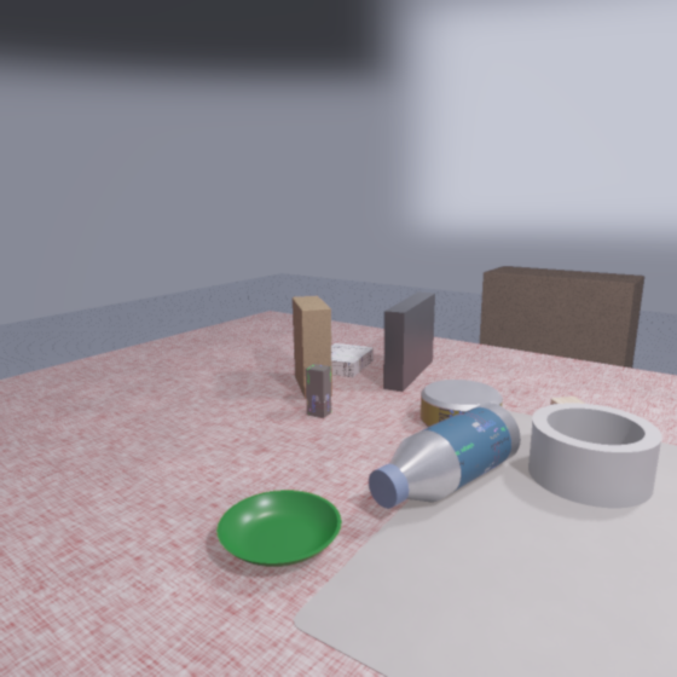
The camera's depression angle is 15°.
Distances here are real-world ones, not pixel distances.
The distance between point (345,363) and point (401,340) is 0.103 m.
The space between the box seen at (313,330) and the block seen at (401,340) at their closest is 0.068 m.
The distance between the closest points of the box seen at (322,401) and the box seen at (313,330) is 0.036 m.
